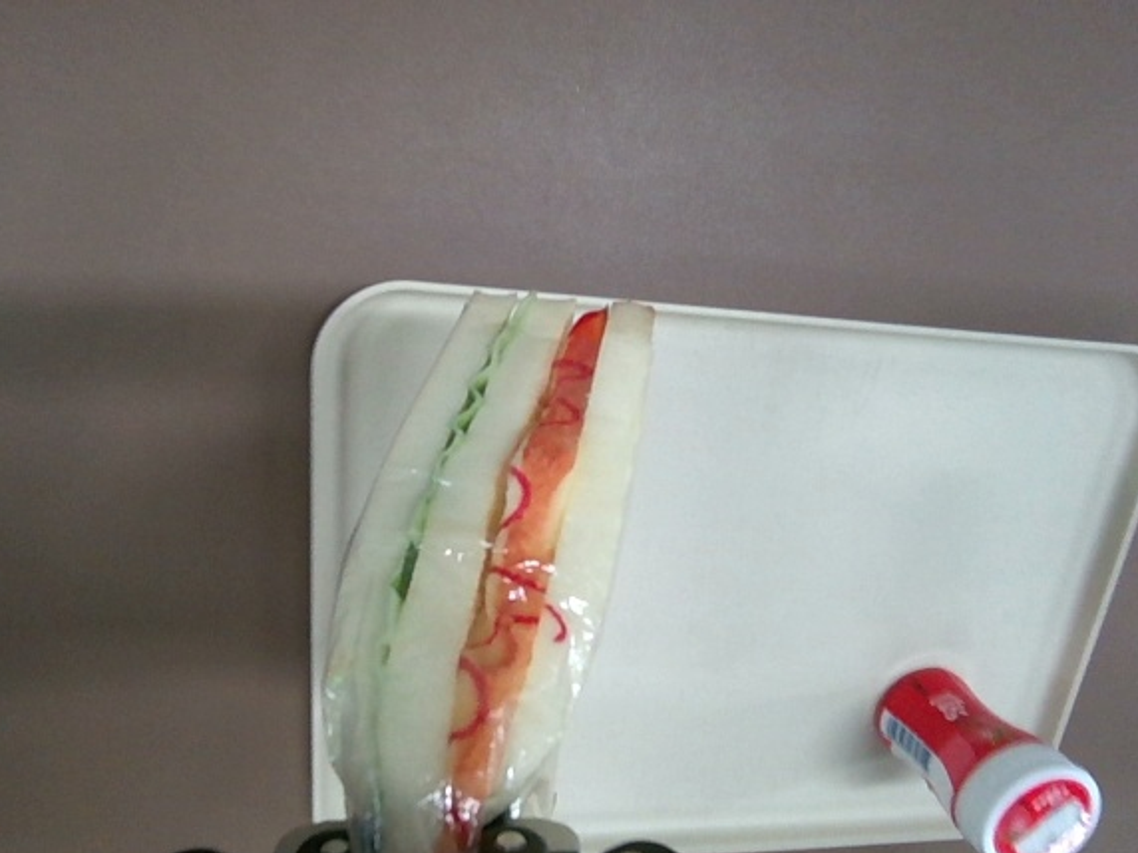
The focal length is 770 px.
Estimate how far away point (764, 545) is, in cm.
35.0
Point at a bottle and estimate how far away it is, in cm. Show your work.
Location: (985, 770)
Edge pixels: (946, 806), (1022, 730)
Size in pixels = √((1022 − 946)² + (806 − 730)²) = 107 px
Actual size ≈ 4.8 cm
Distance from the camera = focal length × actual size ÷ size in pixels = 770 × 4.8 ÷ 107 = 34.5 cm
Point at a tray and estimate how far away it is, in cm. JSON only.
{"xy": [818, 537], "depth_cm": 35.4}
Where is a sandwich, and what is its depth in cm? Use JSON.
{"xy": [502, 577], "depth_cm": 13.0}
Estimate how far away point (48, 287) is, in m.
0.271
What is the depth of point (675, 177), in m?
0.296
